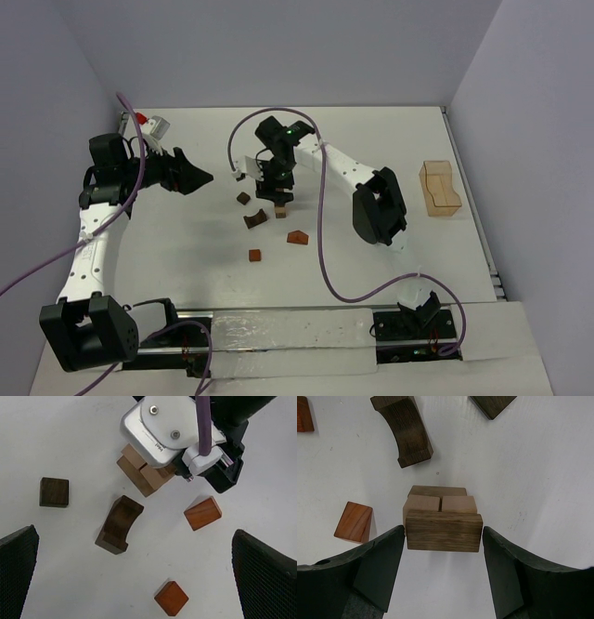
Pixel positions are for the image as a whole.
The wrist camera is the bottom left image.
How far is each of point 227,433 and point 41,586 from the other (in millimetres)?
242

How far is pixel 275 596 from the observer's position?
3.87 inches

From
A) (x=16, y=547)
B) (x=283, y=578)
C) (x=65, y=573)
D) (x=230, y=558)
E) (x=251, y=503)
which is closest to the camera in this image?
(x=283, y=578)

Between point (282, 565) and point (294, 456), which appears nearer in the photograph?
point (282, 565)

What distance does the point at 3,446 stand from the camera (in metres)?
0.37

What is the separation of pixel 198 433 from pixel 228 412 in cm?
7.3

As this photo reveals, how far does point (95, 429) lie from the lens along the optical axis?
43.1cm

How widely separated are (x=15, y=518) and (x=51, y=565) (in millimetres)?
62

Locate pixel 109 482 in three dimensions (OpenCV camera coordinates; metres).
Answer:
(-0.048, -0.031, 0.420)

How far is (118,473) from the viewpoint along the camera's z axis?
42.9cm

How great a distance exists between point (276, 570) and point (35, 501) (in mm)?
321

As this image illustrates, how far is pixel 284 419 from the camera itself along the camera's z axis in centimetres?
61.2

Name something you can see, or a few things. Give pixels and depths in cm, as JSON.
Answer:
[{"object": "tower", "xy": [143, 473], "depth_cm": 40.5}]

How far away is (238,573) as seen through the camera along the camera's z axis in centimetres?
13.8

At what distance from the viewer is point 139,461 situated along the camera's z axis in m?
0.40

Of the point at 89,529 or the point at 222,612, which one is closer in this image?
the point at 89,529

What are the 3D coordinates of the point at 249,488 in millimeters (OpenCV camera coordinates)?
(157, -30, 526)

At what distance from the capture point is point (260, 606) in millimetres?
111
